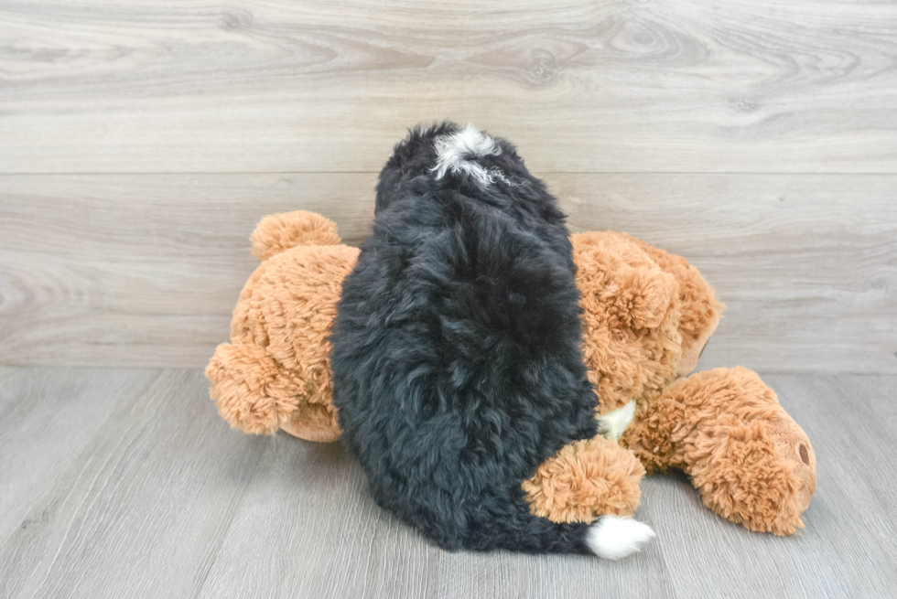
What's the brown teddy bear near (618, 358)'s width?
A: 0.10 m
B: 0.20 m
B
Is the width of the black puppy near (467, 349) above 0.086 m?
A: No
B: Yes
B
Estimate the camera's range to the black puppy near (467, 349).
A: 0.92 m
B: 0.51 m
B
